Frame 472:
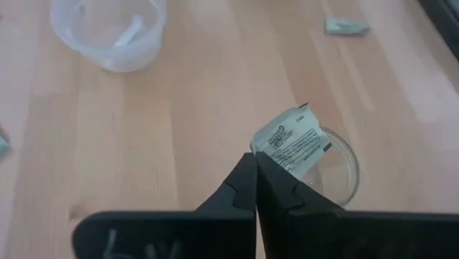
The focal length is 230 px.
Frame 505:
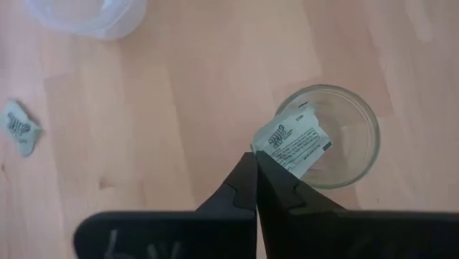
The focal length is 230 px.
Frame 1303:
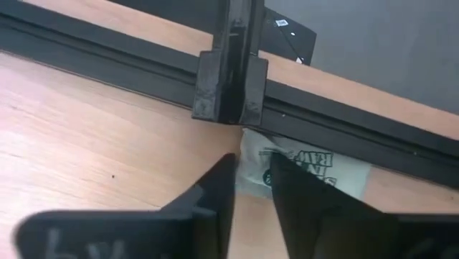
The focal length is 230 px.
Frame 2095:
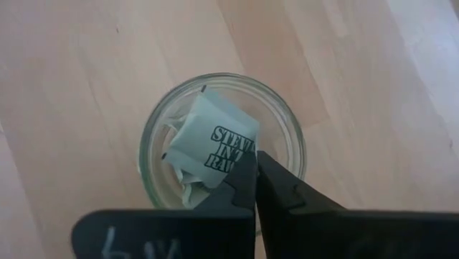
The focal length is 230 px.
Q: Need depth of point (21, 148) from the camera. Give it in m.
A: 0.124 metres.
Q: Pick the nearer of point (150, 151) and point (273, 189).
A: Point (273, 189).
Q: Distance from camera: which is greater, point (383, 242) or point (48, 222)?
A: Point (48, 222).
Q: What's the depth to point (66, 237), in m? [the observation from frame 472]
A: 0.196 metres.
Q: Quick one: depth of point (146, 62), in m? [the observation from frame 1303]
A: 0.082 metres.
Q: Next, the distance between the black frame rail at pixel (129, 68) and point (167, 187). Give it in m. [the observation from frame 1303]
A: 0.048 metres.
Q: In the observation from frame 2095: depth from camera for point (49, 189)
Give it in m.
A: 0.124 metres.
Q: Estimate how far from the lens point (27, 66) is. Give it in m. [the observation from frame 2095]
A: 0.130 metres.
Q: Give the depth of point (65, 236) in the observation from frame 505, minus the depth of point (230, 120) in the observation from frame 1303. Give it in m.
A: 0.169 metres.
